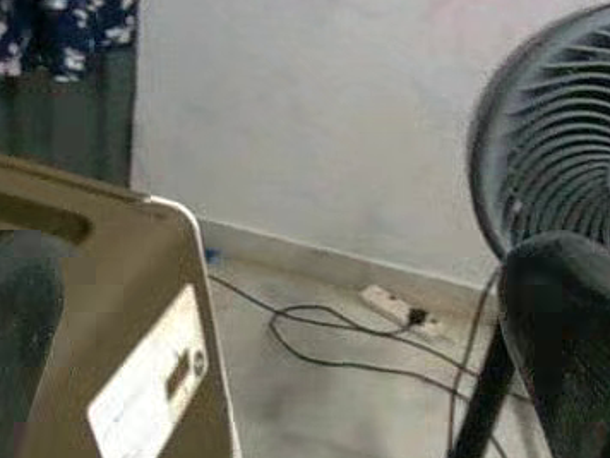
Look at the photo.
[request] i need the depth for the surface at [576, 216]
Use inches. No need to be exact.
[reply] 23 in.
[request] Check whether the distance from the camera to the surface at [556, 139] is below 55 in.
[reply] Yep.
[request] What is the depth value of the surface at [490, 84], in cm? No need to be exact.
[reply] 59 cm.
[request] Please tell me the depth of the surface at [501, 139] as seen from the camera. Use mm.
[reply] 574 mm.
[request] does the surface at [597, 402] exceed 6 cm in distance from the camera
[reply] Yep.
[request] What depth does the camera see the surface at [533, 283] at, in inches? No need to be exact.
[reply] 4 in.
